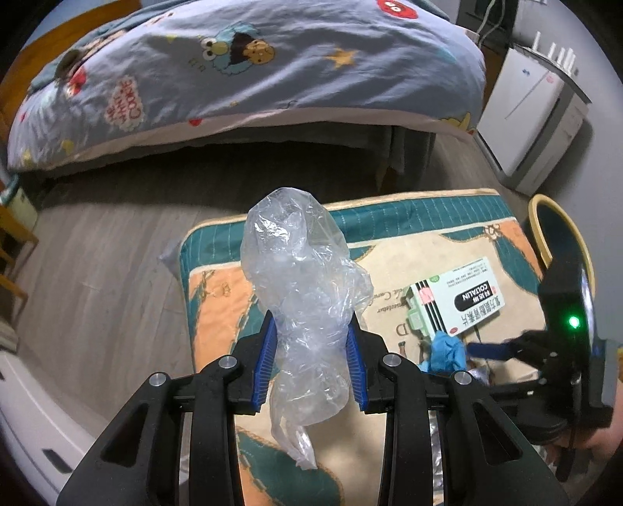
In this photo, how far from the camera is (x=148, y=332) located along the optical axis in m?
0.425

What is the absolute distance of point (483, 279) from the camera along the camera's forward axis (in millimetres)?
237

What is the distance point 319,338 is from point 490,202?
0.402 meters

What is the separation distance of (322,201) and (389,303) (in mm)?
414

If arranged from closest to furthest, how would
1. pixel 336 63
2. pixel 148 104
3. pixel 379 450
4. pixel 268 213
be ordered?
pixel 268 213 < pixel 379 450 < pixel 336 63 < pixel 148 104

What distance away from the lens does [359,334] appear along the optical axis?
0.309ft

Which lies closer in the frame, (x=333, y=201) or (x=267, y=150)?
(x=333, y=201)

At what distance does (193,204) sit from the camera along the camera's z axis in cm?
59.3

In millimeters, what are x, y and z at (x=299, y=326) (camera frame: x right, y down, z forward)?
(-6, 32, 108)

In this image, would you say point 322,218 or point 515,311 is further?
point 515,311

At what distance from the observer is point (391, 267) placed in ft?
0.873

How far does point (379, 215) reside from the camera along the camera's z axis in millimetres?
289

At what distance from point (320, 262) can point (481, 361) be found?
0.242m

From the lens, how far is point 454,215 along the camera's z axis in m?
0.308

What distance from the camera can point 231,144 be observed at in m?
0.721

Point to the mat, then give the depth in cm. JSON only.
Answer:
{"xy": [218, 304], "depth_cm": 23.3}

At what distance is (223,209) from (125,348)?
434mm

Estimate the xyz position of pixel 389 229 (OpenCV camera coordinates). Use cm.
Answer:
(9.8, -3.5, 28.8)
